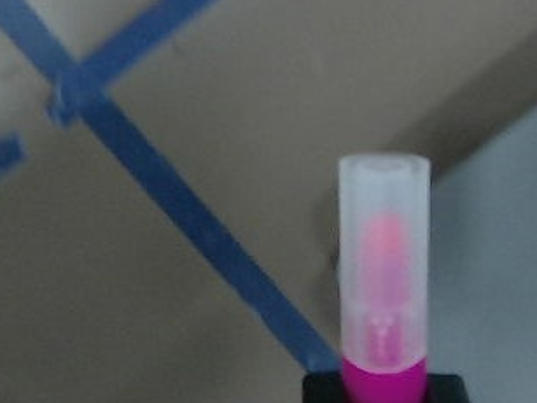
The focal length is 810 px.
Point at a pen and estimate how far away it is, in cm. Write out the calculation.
Position in the image: (382, 186)
Endpoints: (343, 352), (425, 352)
Span in the image = 425 - 343 = 82 px
Physical span ≈ 1.5 cm
Depth = focal length × physical span / span in the image = 810 × 1.5 / 82 = 14.8 cm
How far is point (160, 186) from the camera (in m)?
0.23
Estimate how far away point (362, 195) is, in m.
0.15
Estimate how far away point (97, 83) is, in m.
0.22
